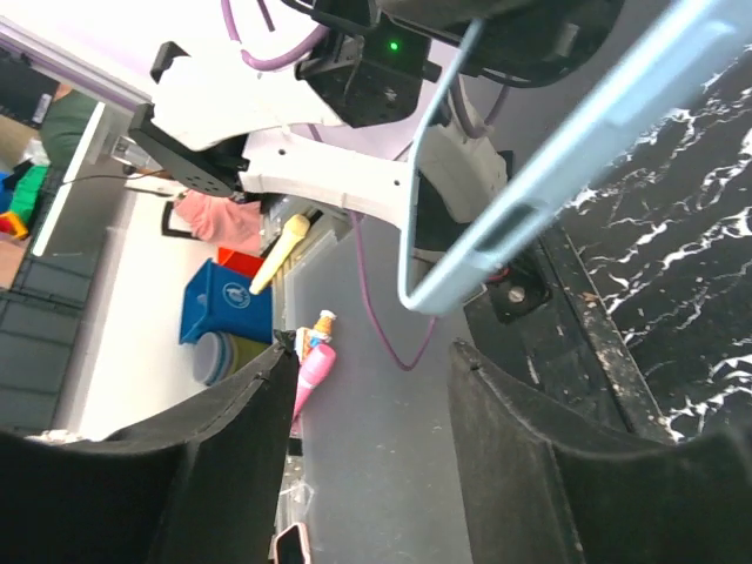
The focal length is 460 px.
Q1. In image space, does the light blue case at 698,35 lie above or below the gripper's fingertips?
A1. above

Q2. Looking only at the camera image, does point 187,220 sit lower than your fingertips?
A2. no

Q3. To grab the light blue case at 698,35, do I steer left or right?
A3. right

